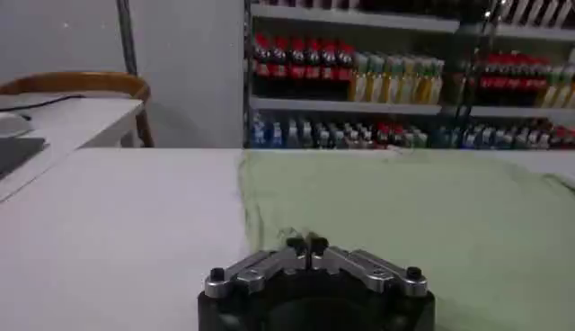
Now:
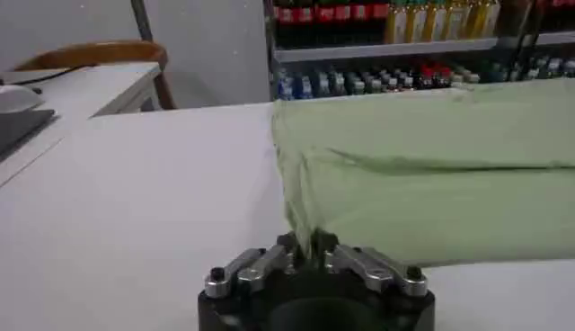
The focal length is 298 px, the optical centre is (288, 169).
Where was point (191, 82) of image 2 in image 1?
[170, 115]
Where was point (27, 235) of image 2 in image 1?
[23, 243]
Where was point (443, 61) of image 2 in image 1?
[398, 120]
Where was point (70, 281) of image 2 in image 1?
[60, 279]
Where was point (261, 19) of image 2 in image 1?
[240, 68]
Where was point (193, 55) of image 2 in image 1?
[175, 91]
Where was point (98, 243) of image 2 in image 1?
[83, 252]
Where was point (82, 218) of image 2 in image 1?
[70, 232]
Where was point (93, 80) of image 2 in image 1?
[82, 114]
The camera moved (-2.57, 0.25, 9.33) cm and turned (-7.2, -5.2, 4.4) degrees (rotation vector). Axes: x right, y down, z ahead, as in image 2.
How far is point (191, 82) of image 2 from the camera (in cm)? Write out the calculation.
In image 1: (170, 115)
Lens distortion: small
Corrected for the turn = (170, 115) rotated by (7.2, 5.2, -4.4) degrees = (192, 86)
Shift in y = 86 - 82 = 4 px, too small to triangulate
Depth: about 175.0 cm
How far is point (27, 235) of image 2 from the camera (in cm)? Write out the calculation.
In image 1: (23, 243)
Lens distortion: small
Corrected for the turn = (23, 243) rotated by (7.2, 5.2, -4.4) degrees = (78, 218)
Shift in x = 78 - 27 = 51 px
Pixels from centre = 78 - 288 = -210 px
Depth = (focal length * move right - pixels from centre * move ahead) / shift = (298 * (-2.57) - (-210) * 9.33) / 51 = (-765.86 - (-1959.3)) / 51 = 1193.44 / 51 = 23.4 cm
